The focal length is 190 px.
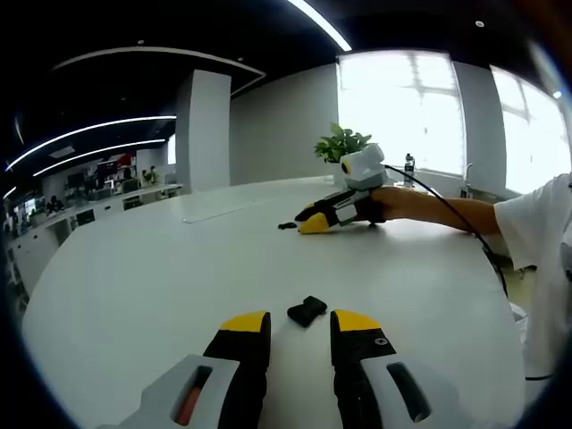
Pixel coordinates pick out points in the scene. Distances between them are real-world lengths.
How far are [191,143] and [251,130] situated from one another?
1.25m

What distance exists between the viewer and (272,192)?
2.505ft

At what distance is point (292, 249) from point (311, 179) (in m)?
1.20

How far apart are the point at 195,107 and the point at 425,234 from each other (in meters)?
3.10

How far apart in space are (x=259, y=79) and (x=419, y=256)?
3.76m

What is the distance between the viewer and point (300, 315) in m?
0.14

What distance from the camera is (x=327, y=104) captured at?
2.26 m

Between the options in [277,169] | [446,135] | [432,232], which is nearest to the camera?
[432,232]

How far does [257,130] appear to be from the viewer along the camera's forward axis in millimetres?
3085

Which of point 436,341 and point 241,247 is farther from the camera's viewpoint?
point 241,247

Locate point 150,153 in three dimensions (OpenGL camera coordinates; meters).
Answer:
(-4.346, 2.168, -4.182)

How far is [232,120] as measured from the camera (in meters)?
3.38

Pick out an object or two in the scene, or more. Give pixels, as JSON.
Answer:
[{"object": "black cable", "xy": [445, 202]}, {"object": "short white sleeve", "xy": [536, 228]}]

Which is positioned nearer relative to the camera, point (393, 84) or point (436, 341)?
point (436, 341)

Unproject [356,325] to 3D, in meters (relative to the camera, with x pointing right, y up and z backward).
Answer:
(0.033, -0.054, -0.089)

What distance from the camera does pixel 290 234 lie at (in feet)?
1.05

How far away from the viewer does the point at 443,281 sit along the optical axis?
164 millimetres

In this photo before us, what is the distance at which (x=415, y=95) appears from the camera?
1.59 meters
